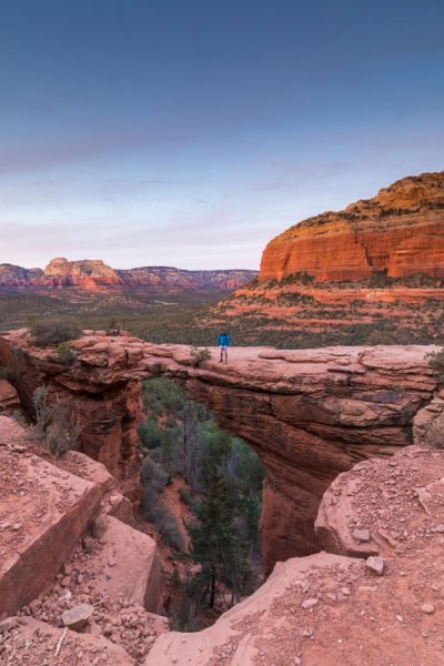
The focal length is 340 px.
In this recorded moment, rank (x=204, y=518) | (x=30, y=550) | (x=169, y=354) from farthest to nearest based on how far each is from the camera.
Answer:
(x=169, y=354)
(x=204, y=518)
(x=30, y=550)

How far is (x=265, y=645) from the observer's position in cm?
285

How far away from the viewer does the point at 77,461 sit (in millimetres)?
6188

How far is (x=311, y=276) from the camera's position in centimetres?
4947

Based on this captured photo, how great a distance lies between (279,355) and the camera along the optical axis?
1069 centimetres

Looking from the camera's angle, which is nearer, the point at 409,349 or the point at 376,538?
the point at 376,538

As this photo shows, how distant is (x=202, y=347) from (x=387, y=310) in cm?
2915

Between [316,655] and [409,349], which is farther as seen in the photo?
[409,349]

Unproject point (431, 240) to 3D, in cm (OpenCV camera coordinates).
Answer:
(2531, -1121, 4153)

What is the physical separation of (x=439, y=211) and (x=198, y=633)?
5139 cm

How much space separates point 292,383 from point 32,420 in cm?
1004

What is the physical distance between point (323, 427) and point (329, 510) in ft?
14.7

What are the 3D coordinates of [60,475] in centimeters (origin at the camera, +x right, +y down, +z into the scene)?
(-234, 207, 497)

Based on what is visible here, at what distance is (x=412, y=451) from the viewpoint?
594 cm

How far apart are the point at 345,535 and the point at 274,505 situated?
688 cm

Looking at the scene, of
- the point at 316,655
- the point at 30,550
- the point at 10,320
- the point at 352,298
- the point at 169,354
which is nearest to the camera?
the point at 316,655

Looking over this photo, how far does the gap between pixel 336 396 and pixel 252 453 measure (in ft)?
35.3

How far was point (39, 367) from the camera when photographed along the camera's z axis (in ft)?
40.8

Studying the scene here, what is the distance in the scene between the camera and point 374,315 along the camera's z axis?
35438mm

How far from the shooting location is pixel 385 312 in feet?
117

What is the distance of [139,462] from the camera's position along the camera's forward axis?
45.9ft

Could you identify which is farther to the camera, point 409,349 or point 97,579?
point 409,349

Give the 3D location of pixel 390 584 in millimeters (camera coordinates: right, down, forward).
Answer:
(1600, 2392, 3268)
